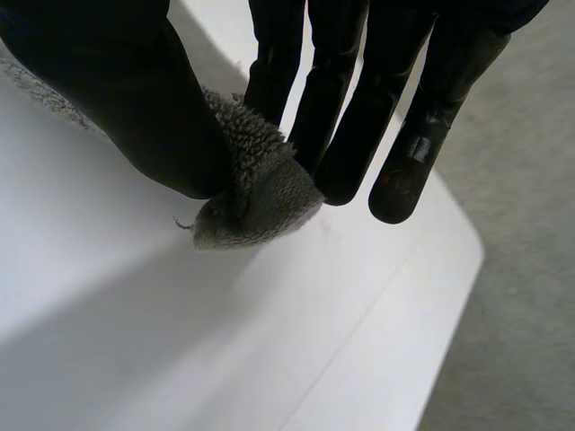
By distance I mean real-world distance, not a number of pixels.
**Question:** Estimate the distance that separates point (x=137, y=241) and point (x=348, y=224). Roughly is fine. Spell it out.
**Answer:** Twenty-seven centimetres

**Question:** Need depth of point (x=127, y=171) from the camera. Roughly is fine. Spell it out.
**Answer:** Thirty-one centimetres

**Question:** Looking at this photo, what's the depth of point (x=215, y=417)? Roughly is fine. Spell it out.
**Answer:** Twenty-seven centimetres

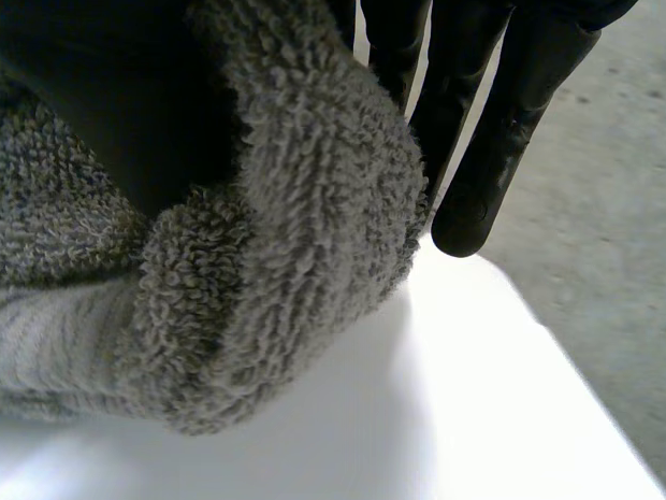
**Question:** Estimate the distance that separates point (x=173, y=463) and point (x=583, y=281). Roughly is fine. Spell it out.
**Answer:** Fifty-five centimetres

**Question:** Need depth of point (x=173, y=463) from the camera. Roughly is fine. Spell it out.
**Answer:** Thirteen centimetres

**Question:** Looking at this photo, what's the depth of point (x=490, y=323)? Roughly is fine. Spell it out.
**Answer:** Thirty-three centimetres

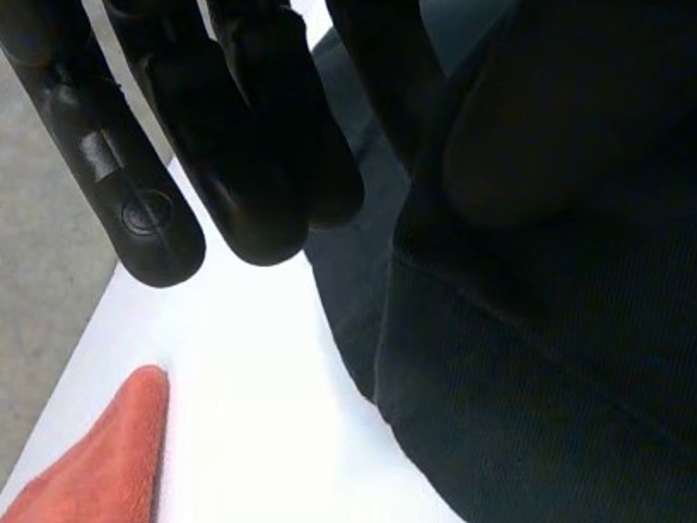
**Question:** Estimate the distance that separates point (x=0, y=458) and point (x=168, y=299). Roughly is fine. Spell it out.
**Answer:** Twenty-eight centimetres

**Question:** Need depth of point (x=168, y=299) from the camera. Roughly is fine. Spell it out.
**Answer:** Forty-nine centimetres

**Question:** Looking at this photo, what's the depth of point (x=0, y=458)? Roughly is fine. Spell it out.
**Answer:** Sixty-two centimetres

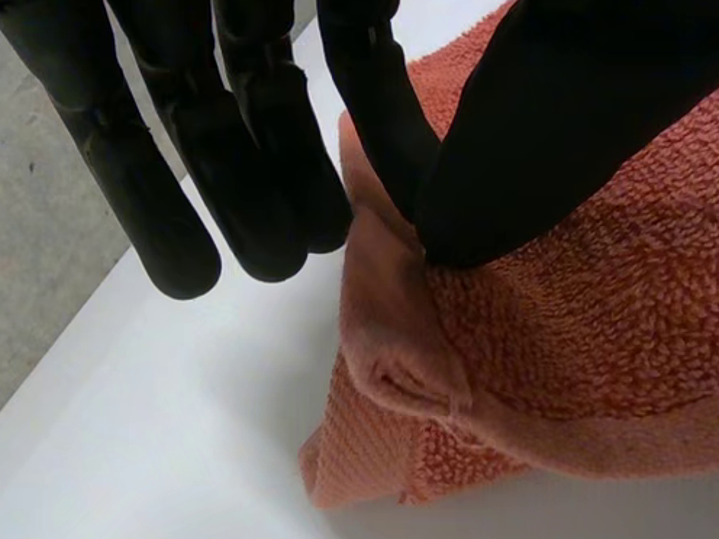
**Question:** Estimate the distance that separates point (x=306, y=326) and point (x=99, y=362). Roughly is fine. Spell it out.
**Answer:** Eighteen centimetres

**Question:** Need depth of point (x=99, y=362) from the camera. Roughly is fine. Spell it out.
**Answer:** Thirty-one centimetres

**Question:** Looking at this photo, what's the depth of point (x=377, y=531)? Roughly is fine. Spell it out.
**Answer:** Twelve centimetres

